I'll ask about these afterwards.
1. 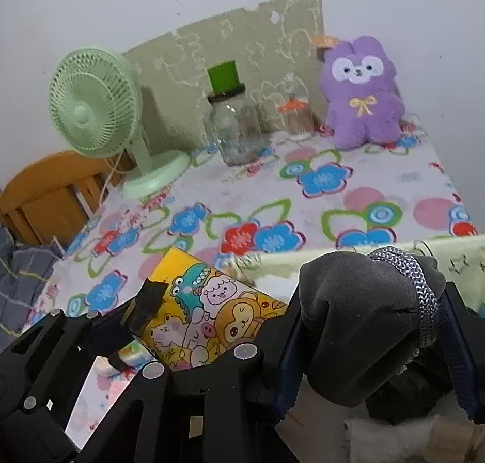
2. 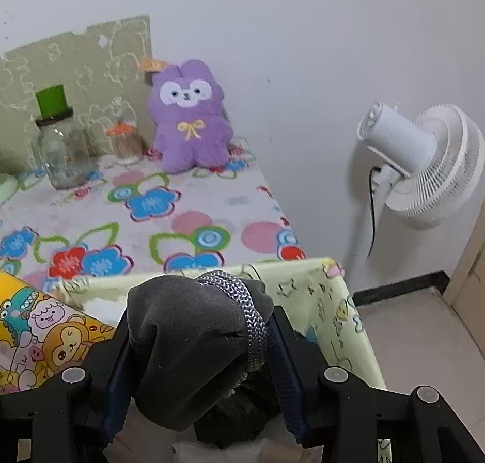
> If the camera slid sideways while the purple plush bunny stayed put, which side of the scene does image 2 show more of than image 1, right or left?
right
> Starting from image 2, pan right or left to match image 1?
left
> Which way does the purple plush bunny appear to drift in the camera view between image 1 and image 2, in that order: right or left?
left
